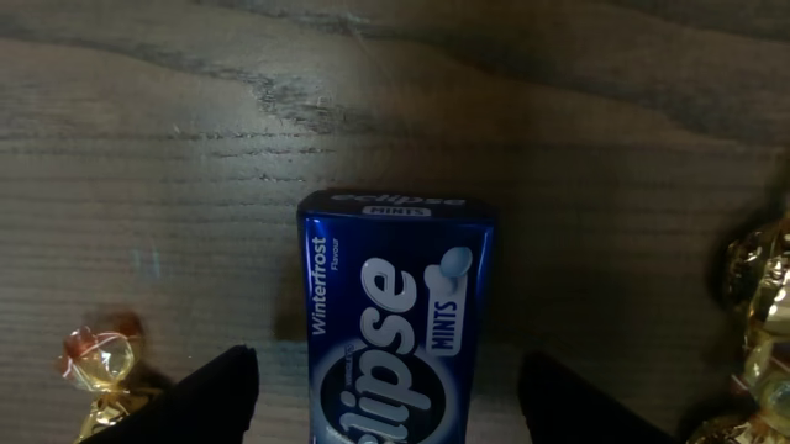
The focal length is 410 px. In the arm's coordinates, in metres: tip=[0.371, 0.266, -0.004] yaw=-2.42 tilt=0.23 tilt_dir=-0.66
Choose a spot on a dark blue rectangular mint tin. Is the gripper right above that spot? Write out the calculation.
Dark blue rectangular mint tin: at (395, 307)
Where the gripper would land: (394, 349)
Offset right in the image ≈ 0.001 m
Offset up in the image ≈ 0.021 m
Image right, in the arm's axes = (cos(yaw), sin(yaw)) = (cos(-2.42), sin(-2.42)) = (-0.751, -0.661)
Image up, in the arm's axes = (-sin(yaw), cos(yaw)) = (0.661, -0.751)
Move = offset right × image right + offset up × image up = 0.001 × (-0.751, -0.661) + 0.021 × (0.661, -0.751) = (0.013, -0.016) m
Target = tip + move = (0.371, 0.266) + (0.013, -0.016) = (0.384, 0.250) m
Distance to move = √(0.013² + (-0.016)²) = 0.021 m
Lined up (within 0.02 m)? 0.021 ≥ 0.02, so no
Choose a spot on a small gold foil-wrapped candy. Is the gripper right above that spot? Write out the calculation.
Small gold foil-wrapped candy: at (100, 363)
Where the gripper would land: (394, 349)
Offset right in the image ≈ -0.075 m
Offset up in the image ≈ -0.008 m
Image right, in the arm's axes = (cos(yaw), sin(yaw)) = (cos(-2.42), sin(-2.42)) = (-0.751, -0.661)
Image up, in the arm's axes = (-sin(yaw), cos(yaw)) = (0.661, -0.751)
Move = offset right × image right + offset up × image up = -0.075 × (-0.751, -0.661) + (-0.008) × (0.661, -0.751) = (0.051, 0.056) m
Target = tip + move = (0.371, 0.266) + (0.051, 0.056) = (0.422, 0.322) m
Distance to move = √(0.051² + 0.056²) = 0.076 m
Lined up (within 0.02 m)? 0.076 ≥ 0.02, so no
